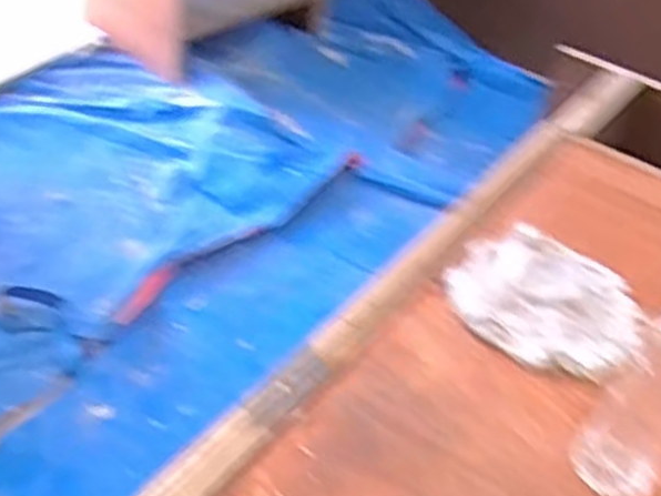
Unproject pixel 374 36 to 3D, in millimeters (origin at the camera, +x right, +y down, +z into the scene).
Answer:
(96, -469, 1858)

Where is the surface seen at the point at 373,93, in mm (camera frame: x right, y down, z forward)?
(86, -312, 1696)

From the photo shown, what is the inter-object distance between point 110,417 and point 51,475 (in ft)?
0.366

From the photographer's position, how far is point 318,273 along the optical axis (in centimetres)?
126.4

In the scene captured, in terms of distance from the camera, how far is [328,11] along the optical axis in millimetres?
1828

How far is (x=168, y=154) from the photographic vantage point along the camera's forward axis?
4.598 feet

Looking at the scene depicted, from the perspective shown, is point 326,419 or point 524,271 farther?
point 524,271

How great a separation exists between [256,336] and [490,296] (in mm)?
497

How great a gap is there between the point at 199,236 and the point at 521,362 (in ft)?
2.186

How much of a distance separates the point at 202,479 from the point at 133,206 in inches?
31.43

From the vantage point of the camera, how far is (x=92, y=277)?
120.4cm

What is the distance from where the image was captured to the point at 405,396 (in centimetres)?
67.1

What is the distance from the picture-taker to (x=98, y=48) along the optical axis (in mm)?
1585

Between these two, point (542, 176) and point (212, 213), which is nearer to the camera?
point (542, 176)

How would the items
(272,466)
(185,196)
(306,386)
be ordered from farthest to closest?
(185,196), (306,386), (272,466)

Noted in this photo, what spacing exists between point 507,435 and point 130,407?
544mm

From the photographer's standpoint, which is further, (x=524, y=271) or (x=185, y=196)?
(x=185, y=196)

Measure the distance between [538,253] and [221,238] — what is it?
23.62 inches

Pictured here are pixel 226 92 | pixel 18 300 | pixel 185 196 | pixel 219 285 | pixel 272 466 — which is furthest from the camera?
pixel 226 92

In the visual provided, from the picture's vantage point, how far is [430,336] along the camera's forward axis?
0.725 m

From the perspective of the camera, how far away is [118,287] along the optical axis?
1178 millimetres

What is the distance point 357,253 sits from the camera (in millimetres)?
1307

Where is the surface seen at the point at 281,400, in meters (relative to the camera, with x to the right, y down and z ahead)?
(-0.039, 0.118, 0.645)
